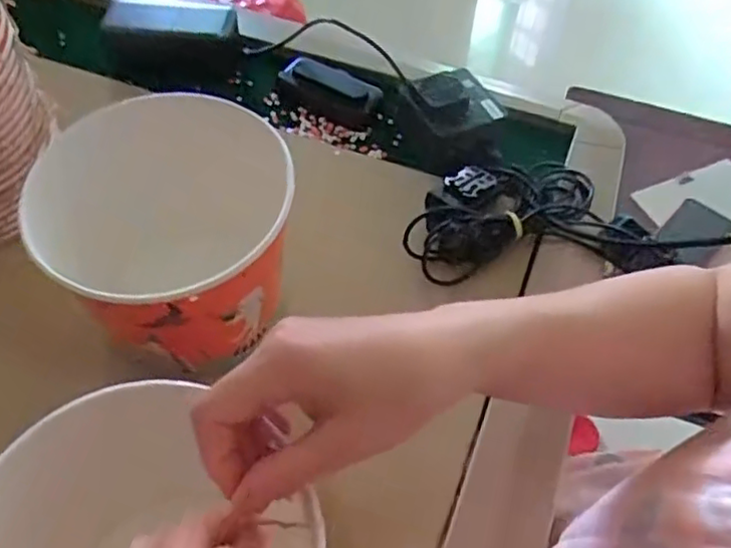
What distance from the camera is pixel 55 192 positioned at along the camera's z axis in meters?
0.418

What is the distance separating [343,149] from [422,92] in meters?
0.089

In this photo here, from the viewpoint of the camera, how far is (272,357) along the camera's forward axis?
0.859ft

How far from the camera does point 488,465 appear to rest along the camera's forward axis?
0.449 m

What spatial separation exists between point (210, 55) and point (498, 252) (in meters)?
0.353

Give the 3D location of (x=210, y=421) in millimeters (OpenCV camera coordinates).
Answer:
(-62, 59, 259)

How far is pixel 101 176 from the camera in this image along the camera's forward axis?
1.412ft

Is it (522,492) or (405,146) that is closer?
(522,492)

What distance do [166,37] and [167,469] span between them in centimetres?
48.1

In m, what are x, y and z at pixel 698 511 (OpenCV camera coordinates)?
(0.147, 0.105, 0.300)

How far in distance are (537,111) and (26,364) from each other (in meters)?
0.600

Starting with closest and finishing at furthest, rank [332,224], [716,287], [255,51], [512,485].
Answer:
[716,287] → [512,485] → [332,224] → [255,51]

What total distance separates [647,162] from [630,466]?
0.721 m

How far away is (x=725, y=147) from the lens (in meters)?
1.118

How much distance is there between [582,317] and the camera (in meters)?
0.332

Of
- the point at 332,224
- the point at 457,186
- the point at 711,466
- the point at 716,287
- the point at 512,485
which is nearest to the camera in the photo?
the point at 711,466

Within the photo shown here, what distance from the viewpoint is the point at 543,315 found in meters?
0.315

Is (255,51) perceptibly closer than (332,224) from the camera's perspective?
No

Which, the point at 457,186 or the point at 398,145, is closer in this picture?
the point at 457,186

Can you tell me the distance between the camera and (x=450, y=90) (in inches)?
22.85

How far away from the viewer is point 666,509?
32.1 centimetres

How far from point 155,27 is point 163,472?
49.1 centimetres

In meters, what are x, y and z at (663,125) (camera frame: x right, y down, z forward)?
(0.482, -0.241, 1.097)
